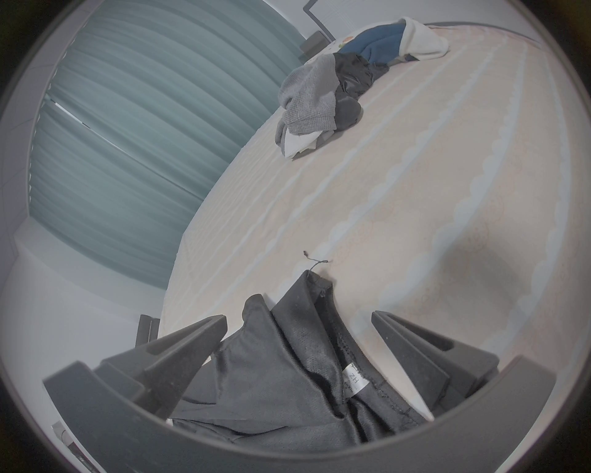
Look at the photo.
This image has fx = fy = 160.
lens-to-spot at pixel [180, 287] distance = 54.7 cm.
lens-to-spot at pixel [299, 218] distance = 21.2 cm.
lens-to-spot at pixel [207, 277] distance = 36.0 cm.
lens-to-spot at pixel [388, 344] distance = 6.8 cm.
lens-to-spot at pixel [182, 185] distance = 123.5 cm.
lens-to-spot at pixel [281, 228] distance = 23.2 cm.
the spot at pixel [396, 186] depth value = 13.5 cm.
